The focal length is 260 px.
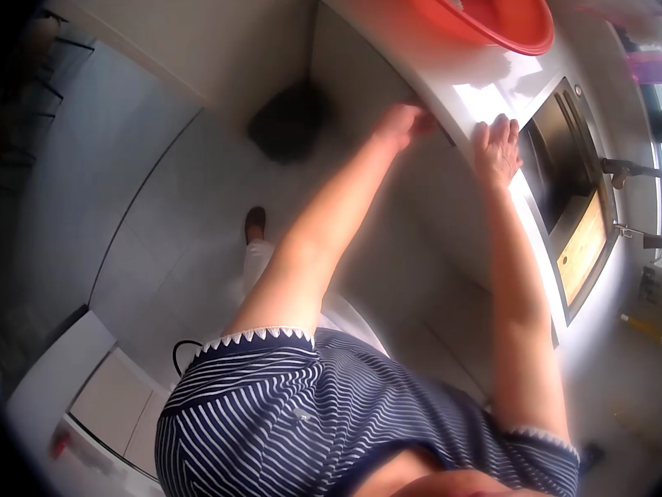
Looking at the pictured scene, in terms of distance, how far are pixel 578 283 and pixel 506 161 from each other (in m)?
0.565

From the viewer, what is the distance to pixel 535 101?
1.050 feet

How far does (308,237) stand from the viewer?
281 millimetres

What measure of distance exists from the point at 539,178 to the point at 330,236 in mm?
718

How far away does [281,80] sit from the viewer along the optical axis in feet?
2.230

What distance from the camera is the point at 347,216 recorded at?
315 millimetres

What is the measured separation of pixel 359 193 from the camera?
325 millimetres

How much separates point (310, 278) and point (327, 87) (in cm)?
64.5

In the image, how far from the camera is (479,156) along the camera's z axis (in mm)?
335

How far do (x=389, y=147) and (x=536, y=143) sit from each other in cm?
59.4

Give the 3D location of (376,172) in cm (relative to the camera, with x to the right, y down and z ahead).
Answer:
(6.4, -10.6, 34.4)

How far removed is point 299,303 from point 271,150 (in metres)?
0.884

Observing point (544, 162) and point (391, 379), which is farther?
point (544, 162)

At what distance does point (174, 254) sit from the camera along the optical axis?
1057 millimetres

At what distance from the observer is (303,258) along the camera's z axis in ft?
0.868

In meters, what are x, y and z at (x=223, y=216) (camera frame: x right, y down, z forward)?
(-0.504, -0.147, 1.114)

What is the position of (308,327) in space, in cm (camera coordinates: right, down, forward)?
(-2.0, 6.7, 21.0)

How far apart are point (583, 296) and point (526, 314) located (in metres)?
0.637

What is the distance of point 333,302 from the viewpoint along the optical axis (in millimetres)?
781
